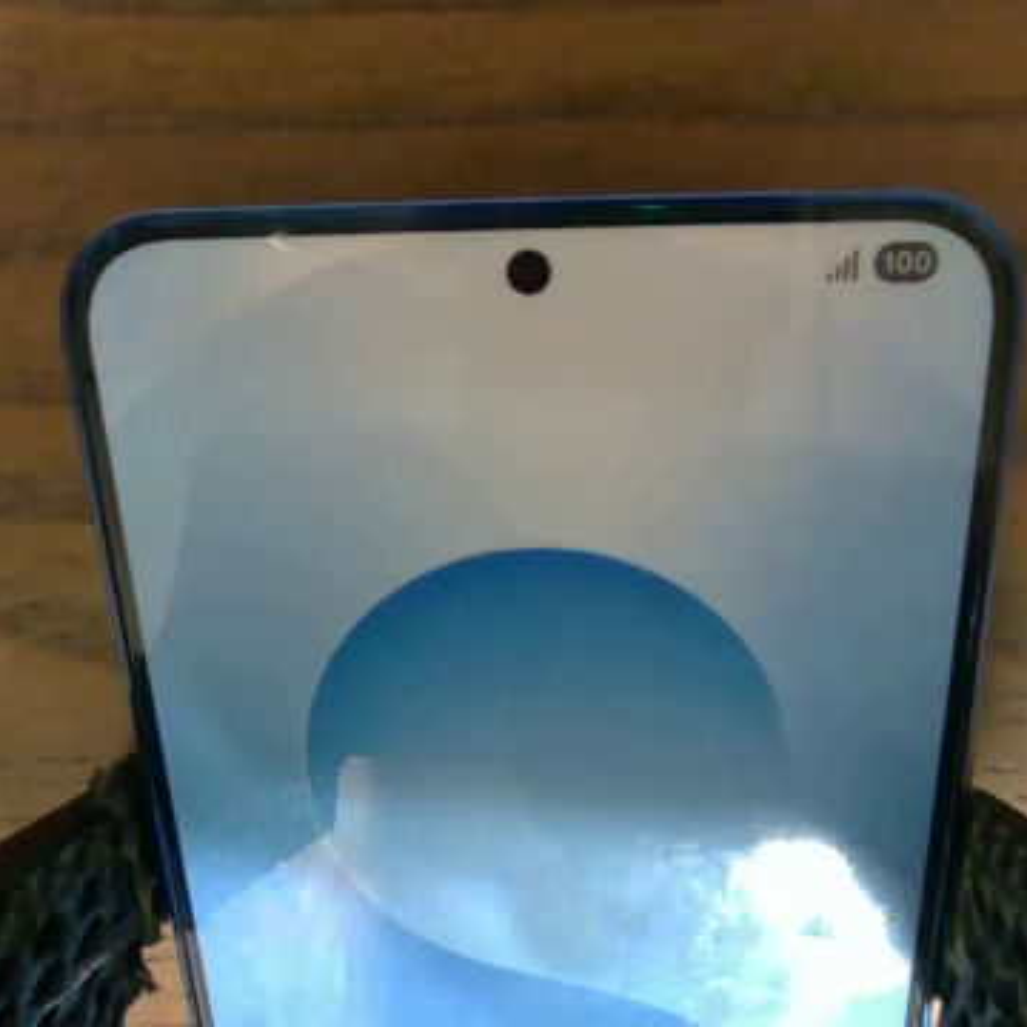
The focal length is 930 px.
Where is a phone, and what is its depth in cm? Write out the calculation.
Position in the image: (549, 455)
Opposite edges: (118, 610), (982, 610)
Size in pixels = 982 - 118 = 864 px
True size ≈ 7.8 cm
Distance from the camera = focal length * true size / size in pixels = 930 * 7.8 / 864 = 8.4 cm
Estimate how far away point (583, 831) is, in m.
0.09
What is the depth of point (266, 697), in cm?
8.6
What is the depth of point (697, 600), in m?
0.08
